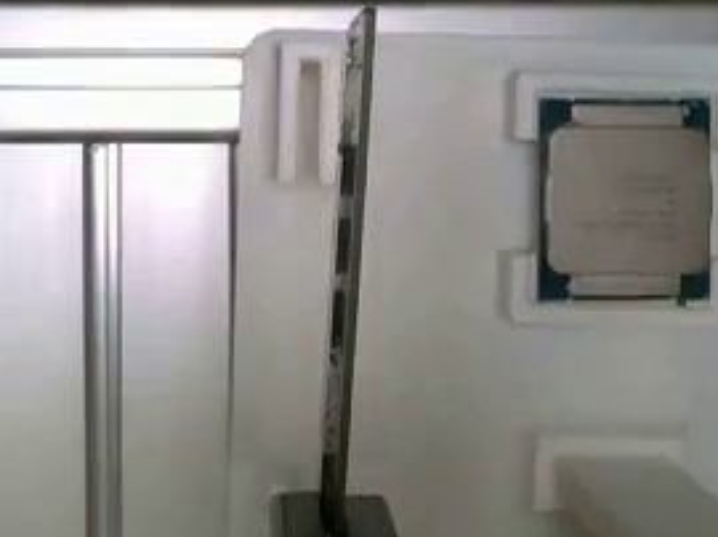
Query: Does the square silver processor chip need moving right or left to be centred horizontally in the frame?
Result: left
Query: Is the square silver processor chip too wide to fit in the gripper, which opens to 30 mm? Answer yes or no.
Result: Yes.
